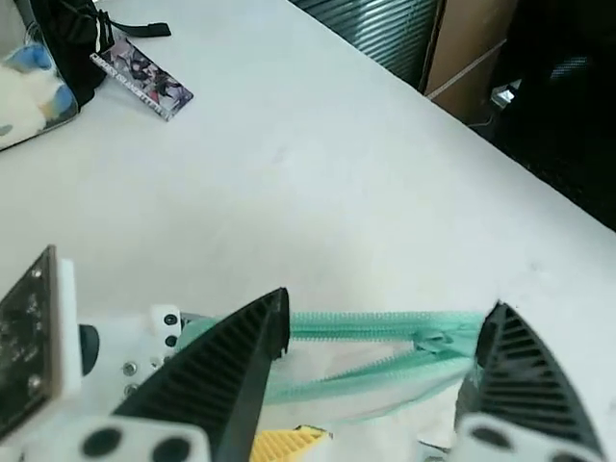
From where the camera sits, does the tag at (145, 81) lie nearer than the black bag at (67, 29)? -> Nope.
Find out if the plush toy at (29, 87) is farther than 10 in from the camera -> Yep.
Estimate depth: the surface at (571, 22). (in inches) -> 19.1 in.
